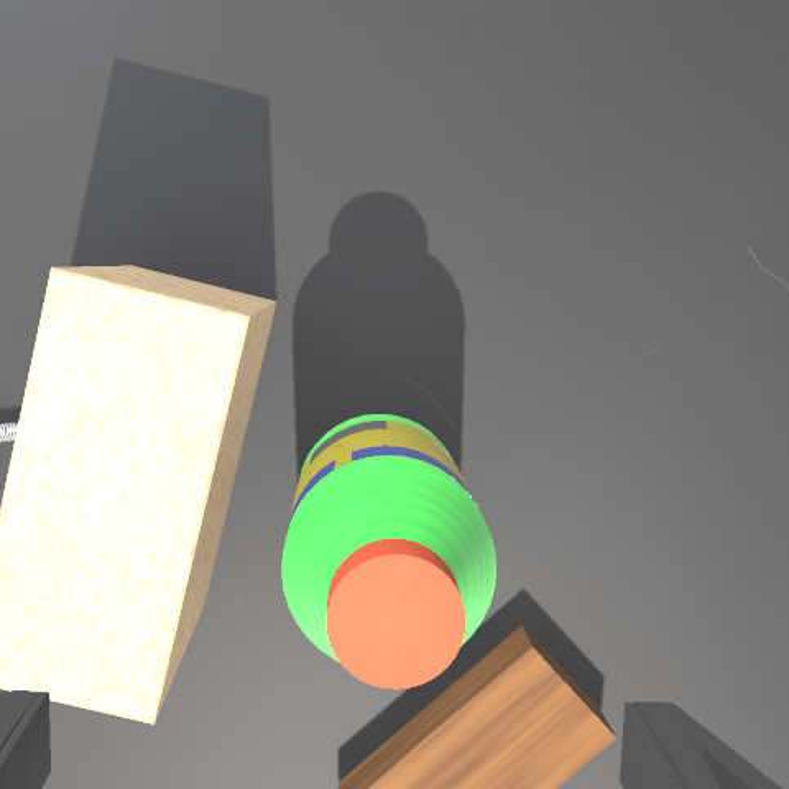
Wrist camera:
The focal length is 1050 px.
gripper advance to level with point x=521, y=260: 23 cm.
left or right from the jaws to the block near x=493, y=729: Right.
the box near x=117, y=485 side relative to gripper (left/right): Left.
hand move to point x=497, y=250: 5 cm right, 5 cm up, 23 cm forward.
